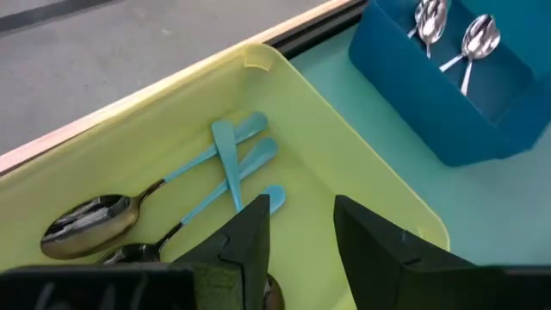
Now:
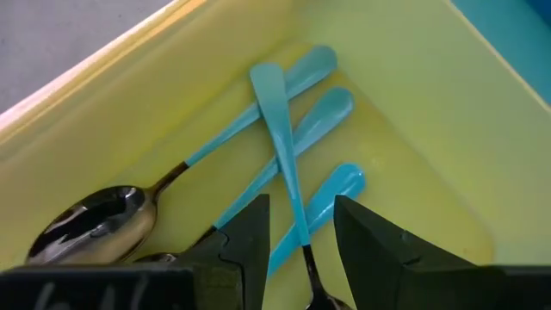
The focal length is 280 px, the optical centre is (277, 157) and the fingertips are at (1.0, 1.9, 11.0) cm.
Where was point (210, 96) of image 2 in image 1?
[184, 138]
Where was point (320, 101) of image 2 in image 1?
[257, 145]
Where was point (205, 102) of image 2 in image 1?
[180, 141]
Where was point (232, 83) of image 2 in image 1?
[198, 132]
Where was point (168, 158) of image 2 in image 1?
[149, 177]
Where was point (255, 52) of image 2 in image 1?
[214, 114]
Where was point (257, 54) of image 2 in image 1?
[216, 115]
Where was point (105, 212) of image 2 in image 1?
[102, 209]
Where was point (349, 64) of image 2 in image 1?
[275, 125]
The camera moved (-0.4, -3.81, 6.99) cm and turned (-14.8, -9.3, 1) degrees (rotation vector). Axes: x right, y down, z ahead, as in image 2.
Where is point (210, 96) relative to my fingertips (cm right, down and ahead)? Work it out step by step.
Same point in image 1: (184, 138)
Lens distortion: small
Without the rotation = (184, 138) rotated by (14.8, 9.3, -1) degrees = (228, 66)
Shift in y = 66 - 96 = -30 px
Pixels from centre = 66 - 157 = -91 px
Depth = (focal length · move down - pixels from centre · move ahead) / shift = (280 · (-3.81) - (-91) · 6.99) / (-30) = (-1066.8 - (-636.09)) / (-30) = -430.71 / (-30) = 14.4 cm
Right of the camera = (x - centre x) · depth / focal length = (210 - 277) · 14.4 / 280 = -3.4 cm
Down from the camera = (y - centre y) · depth / focal length = (96 - 157) · 14.4 / 280 = -3.1 cm
Offset = (right, down, depth) - fingertips = (-3.4, -3.1, 14.4) - (1.0, 1.9, 11.0) = (-4.4, -5.0, 3.4) cm
If I closed now, would that point be between the fingertips? no
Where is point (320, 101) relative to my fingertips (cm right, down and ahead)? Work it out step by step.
Same point in image 1: (257, 145)
Lens distortion: small
Without the rotation = (257, 145) rotated by (14.8, 9.3, -1) degrees = (302, 70)
Shift in y = 70 - 101 = -31 px
Pixels from centre = 70 - 157 = -87 px
Depth = (focal length · move down - pixels from centre · move ahead) / shift = (280 · (-3.81) - (-87) · 6.99) / (-31) = (-1066.8 - (-608.13)) / (-31) = -458.67 / (-31) = 14.8 cm
Right of the camera = (x - centre x) · depth / focal length = (320 - 277) · 14.8 / 280 = 2.3 cm
Down from the camera = (y - centre y) · depth / focal length = (101 - 157) · 14.8 / 280 = -3.0 cm
Offset = (right, down, depth) - fingertips = (2.3, -3.0, 14.8) - (1.0, 1.9, 11.0) = (1.3, -4.9, 3.8) cm
If I closed now, would that point be between the fingertips? no
